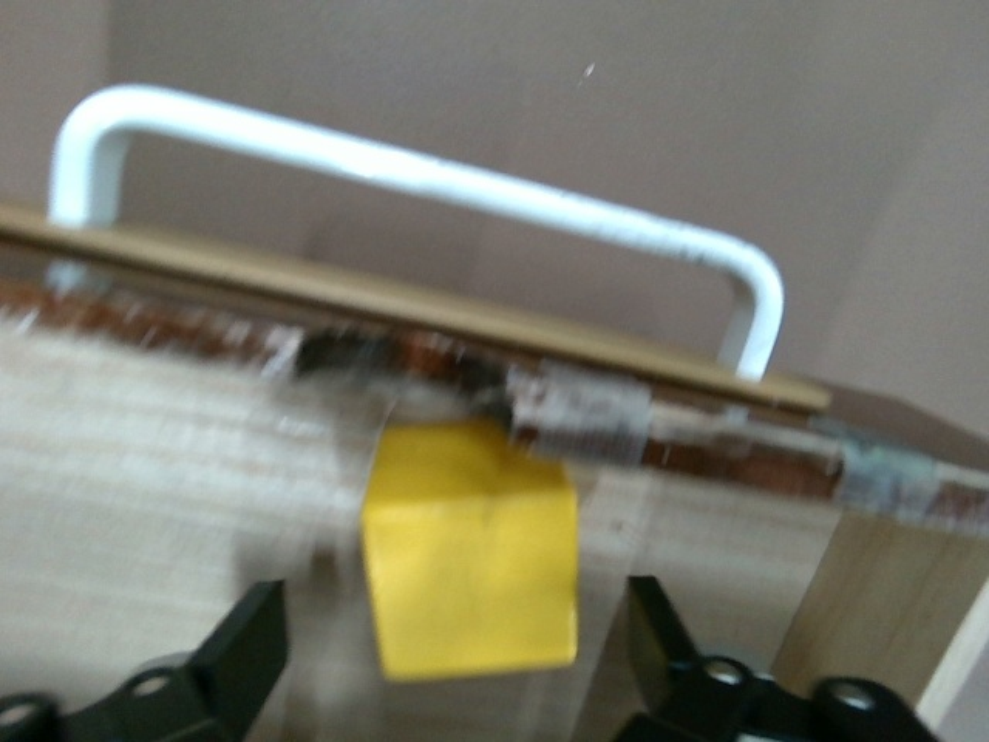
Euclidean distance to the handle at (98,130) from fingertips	137mm.
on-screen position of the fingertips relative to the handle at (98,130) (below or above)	Below.
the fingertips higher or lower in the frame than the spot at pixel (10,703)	Higher.
